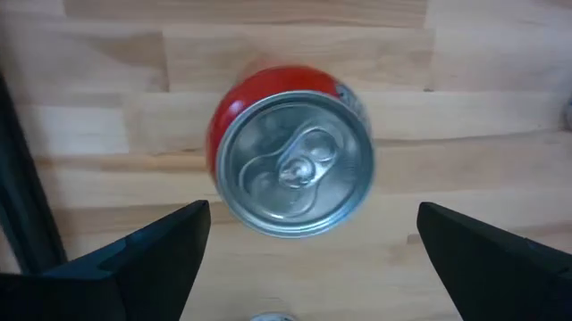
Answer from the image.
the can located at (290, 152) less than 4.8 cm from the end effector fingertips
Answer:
yes
